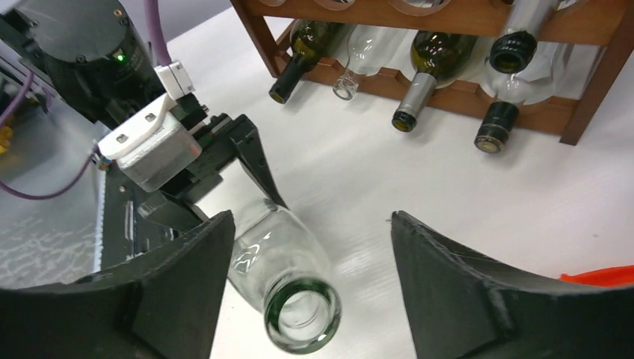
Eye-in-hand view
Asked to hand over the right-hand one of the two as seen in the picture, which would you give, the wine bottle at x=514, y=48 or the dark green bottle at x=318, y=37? The wine bottle.
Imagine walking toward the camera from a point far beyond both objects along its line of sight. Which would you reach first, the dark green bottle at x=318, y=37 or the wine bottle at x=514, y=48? The dark green bottle.
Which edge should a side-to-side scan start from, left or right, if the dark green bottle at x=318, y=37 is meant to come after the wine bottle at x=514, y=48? Right.
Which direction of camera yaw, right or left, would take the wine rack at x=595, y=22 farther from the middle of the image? Left.
